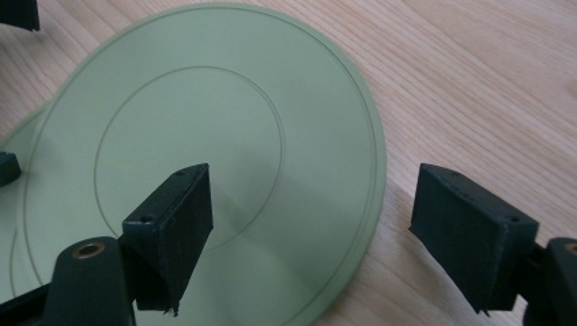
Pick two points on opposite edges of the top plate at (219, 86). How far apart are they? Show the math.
True size ≈ 15.0 cm
Edge pixels: (30, 164), (384, 164)
Size in pixels = 384 - 30 = 354 px
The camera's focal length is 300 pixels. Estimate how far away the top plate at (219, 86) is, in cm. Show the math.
Distance from the camera = focal length * true size / size in pixels = 300 * 15.0 / 354 = 12.7 cm
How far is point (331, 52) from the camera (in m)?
0.135
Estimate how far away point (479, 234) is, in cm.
6.6
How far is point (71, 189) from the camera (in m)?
0.116
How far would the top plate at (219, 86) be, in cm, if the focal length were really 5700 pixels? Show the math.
Distance from the camera = focal length * true size / size in pixels = 5700 * 15.0 / 354 = 241.5 cm
